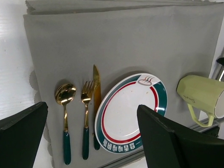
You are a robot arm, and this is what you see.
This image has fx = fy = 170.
The plate at <125, 112> — depth in cm? Return JSON.
Answer:
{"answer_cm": 38.6}
Looking at this frame, how far are the fingertips from the gold spoon at <64, 112> in cm? Return JSON.
Answer:
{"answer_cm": 17.7}
Sideways distance, fingertips to the plate at <125, 112> in cm? Return JSON. Count right as positive.
Answer:
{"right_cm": 6.9}
